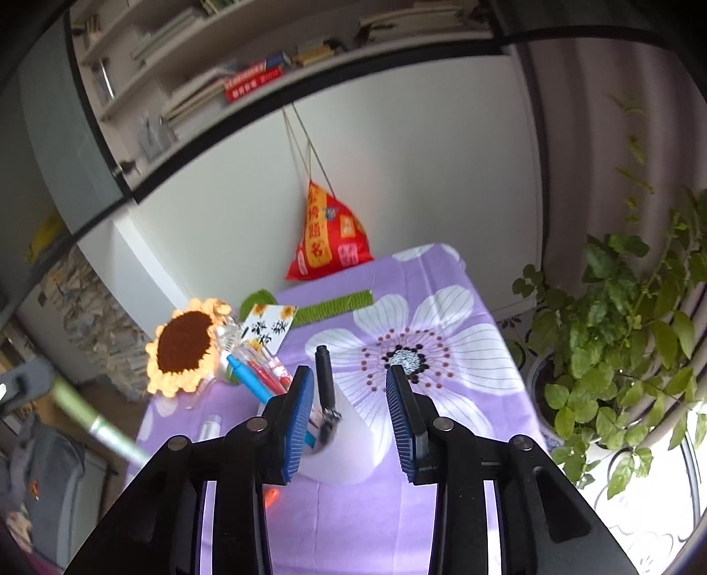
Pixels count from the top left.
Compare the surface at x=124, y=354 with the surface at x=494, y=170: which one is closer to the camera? surface at x=494, y=170
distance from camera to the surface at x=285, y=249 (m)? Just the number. 0.656
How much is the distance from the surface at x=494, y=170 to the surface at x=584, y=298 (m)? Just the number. 0.380
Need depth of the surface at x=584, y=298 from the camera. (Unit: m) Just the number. 0.317
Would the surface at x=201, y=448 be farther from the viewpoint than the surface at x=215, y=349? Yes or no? no
